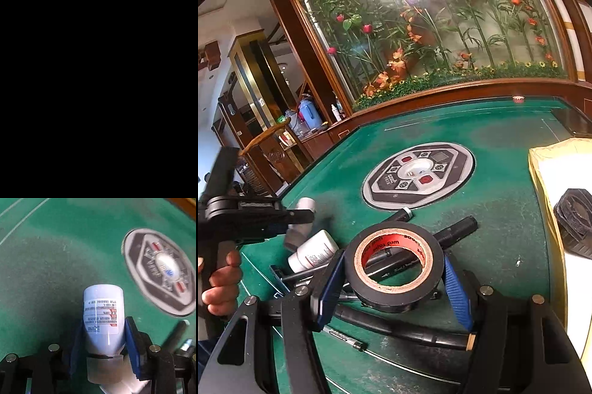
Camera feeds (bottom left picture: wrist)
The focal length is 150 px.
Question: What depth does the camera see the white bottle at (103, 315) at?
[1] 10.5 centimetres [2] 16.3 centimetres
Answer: 1

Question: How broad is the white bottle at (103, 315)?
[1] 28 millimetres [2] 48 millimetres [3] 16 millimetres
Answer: 1

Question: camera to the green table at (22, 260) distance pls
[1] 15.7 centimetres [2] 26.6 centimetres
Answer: 1

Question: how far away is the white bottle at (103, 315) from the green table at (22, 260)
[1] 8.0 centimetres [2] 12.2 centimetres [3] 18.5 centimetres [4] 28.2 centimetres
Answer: 2

